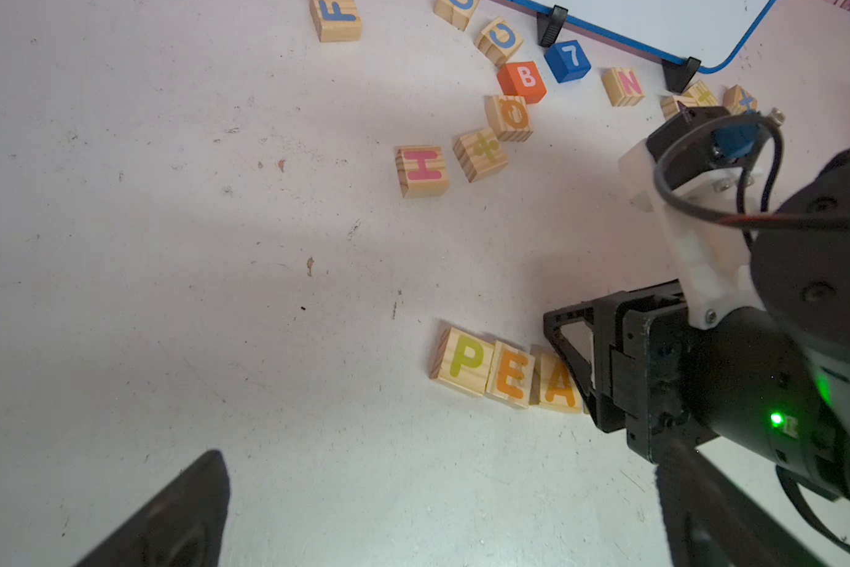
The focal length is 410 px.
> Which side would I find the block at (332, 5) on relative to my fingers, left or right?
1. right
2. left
2. left
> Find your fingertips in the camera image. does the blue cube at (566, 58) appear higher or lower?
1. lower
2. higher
2. higher
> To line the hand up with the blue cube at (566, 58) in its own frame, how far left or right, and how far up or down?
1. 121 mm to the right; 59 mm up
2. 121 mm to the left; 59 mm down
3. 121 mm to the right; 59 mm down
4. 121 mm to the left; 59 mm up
1. 121 mm to the right; 59 mm up
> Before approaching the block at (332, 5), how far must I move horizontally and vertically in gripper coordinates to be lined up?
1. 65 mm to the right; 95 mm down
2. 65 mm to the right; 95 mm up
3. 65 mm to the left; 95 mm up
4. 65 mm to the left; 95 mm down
3. 65 mm to the left; 95 mm up
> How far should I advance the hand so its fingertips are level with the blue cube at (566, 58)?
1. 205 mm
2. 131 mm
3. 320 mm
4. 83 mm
3. 320 mm
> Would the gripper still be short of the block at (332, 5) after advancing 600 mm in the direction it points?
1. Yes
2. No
2. No
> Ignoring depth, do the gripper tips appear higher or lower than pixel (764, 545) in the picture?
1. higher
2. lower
1. higher
